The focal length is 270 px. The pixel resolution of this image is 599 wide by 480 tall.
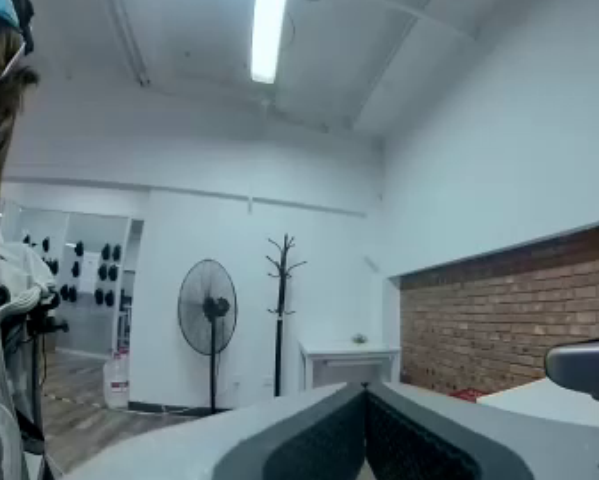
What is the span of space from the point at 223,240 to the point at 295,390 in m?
1.61

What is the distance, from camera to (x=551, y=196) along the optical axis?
0.94 m

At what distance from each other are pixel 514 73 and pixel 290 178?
2263 millimetres

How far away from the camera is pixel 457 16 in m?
1.46

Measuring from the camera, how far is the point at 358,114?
9.398 ft

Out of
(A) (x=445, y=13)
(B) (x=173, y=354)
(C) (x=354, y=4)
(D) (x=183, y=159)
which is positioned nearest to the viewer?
(A) (x=445, y=13)

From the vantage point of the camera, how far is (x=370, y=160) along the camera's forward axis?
3132 mm

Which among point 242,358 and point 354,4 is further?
point 242,358

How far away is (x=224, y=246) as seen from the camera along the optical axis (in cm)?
267.1

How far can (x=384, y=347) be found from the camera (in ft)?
7.24

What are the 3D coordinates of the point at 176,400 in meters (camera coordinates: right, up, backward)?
(-1.202, -1.470, -2.262)

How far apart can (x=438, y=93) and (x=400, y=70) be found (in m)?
0.41

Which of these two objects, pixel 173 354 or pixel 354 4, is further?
pixel 173 354

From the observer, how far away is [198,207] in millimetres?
2729

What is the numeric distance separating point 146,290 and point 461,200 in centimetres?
283.0

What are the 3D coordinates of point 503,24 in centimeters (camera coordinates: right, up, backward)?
(130.0, 153.3, -120.5)

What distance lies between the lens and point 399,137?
2.74m

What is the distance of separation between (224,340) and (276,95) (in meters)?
2.55

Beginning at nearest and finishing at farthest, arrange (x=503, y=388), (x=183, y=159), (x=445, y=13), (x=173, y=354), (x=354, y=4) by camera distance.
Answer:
(x=503, y=388), (x=445, y=13), (x=354, y=4), (x=173, y=354), (x=183, y=159)

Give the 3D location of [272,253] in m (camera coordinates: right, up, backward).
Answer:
(-0.268, -0.132, -2.709)

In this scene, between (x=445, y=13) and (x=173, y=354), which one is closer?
(x=445, y=13)

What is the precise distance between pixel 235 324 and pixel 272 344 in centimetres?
41.8

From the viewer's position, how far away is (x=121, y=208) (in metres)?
4.03
